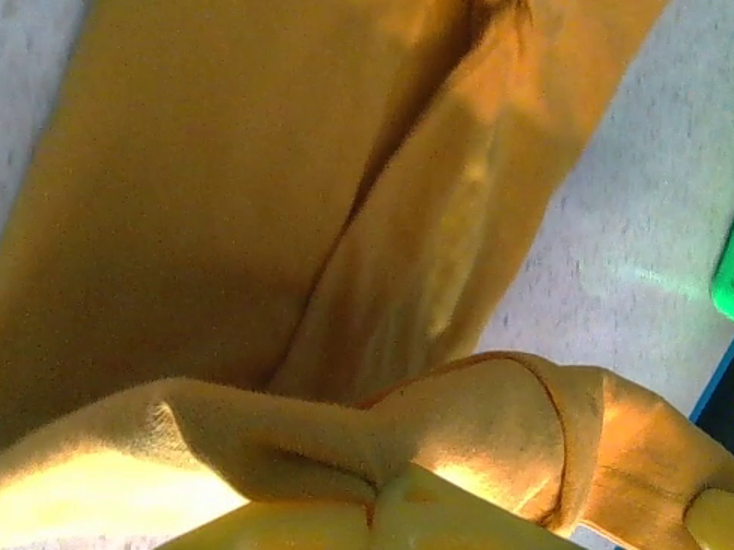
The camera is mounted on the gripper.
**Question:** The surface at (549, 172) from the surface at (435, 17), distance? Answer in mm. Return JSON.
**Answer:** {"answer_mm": 101}

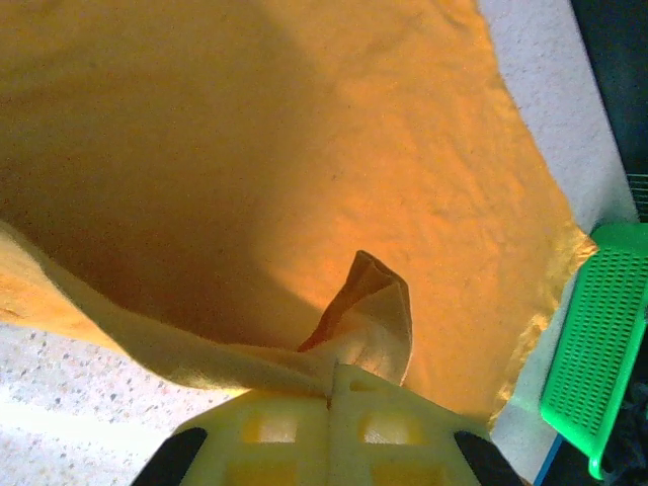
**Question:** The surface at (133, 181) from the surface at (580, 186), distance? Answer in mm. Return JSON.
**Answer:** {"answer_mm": 534}

